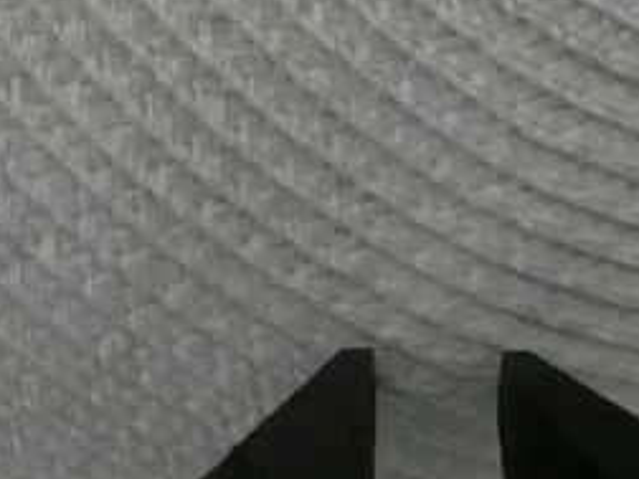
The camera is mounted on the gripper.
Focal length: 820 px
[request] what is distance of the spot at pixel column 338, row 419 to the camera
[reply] about 82 mm
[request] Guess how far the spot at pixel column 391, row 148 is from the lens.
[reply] about 102 mm
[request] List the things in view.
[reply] a grey woven surface, two black gripper fingers
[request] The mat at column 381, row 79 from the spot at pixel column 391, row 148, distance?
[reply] about 8 mm
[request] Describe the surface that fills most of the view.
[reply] It is a grey, woven-looking surface with curved ridges.
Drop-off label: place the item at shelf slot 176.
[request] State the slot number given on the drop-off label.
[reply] slot 176
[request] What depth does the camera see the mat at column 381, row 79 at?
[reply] about 99 mm
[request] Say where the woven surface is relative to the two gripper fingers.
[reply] behind the gripper fingers
